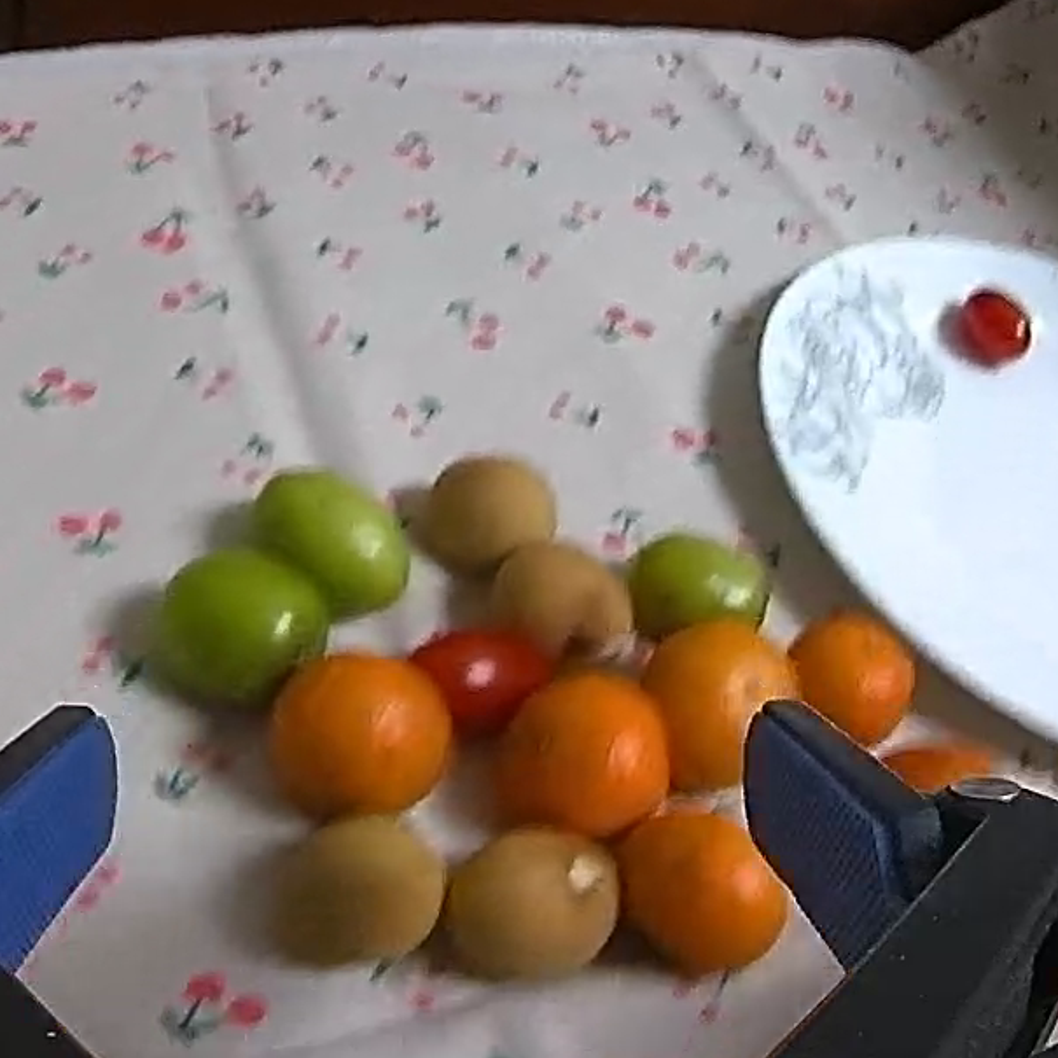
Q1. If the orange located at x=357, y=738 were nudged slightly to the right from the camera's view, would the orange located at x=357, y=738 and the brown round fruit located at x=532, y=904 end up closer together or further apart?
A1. closer together

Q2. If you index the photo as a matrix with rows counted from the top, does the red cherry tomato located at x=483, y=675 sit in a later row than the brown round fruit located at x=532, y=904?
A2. no

